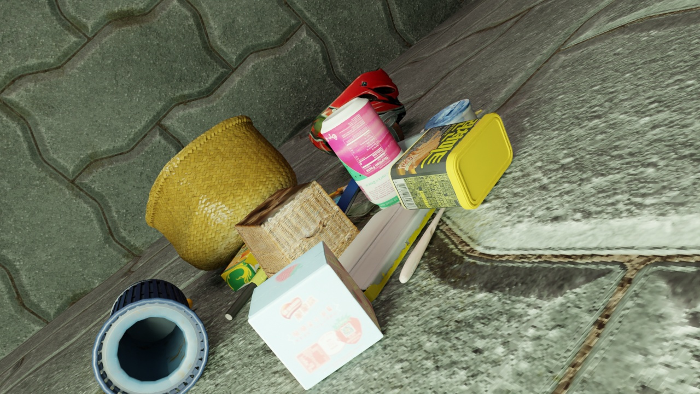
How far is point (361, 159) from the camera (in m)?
0.741
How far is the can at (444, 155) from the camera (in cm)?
63.3
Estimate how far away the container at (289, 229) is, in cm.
78.2
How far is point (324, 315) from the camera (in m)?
0.463
